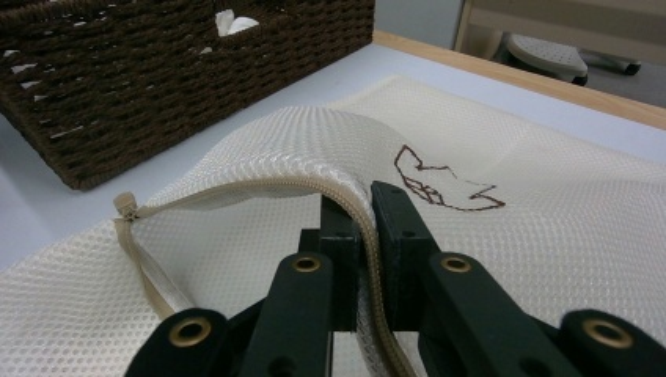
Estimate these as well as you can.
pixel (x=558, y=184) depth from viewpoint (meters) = 0.245
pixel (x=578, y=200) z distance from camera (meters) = 0.227
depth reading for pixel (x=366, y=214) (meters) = 0.089
